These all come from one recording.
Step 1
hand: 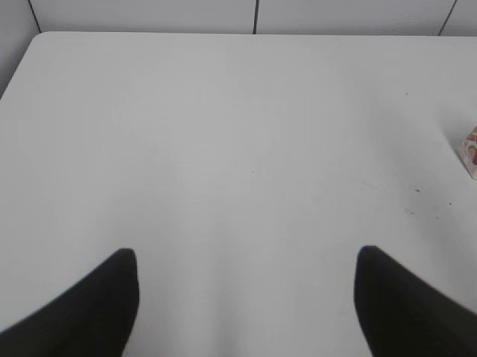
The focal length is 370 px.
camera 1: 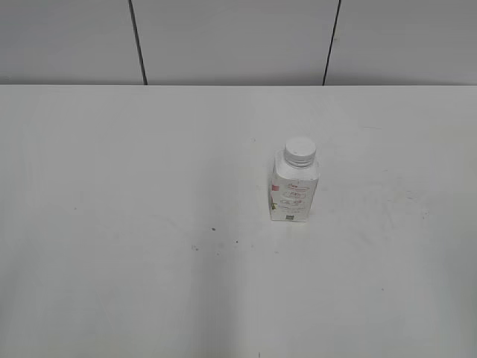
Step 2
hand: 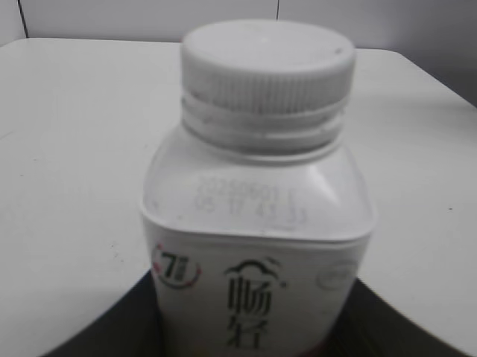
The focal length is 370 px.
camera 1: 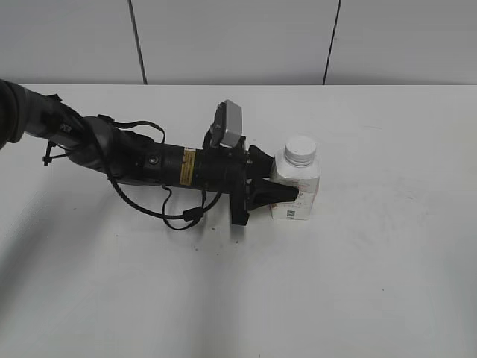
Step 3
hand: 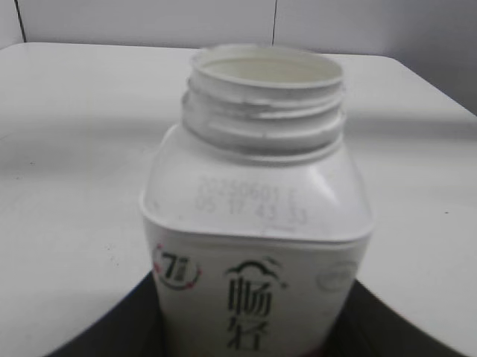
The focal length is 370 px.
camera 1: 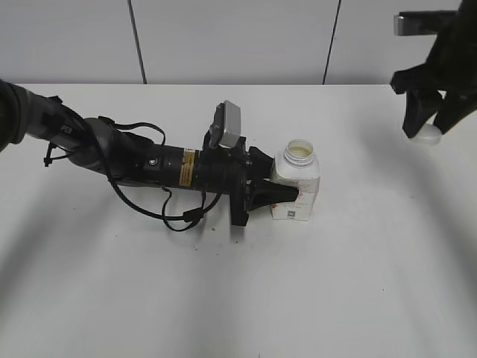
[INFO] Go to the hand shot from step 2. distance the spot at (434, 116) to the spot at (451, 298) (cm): 23.5
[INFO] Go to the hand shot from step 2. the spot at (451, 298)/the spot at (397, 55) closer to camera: spot at (451, 298)
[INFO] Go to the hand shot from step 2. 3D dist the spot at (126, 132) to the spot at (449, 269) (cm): 25.4
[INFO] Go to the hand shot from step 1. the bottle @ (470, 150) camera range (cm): 48.7
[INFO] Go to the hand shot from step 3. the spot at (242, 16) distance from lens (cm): 52.8
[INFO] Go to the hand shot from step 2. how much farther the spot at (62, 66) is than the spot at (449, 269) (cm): 26.1
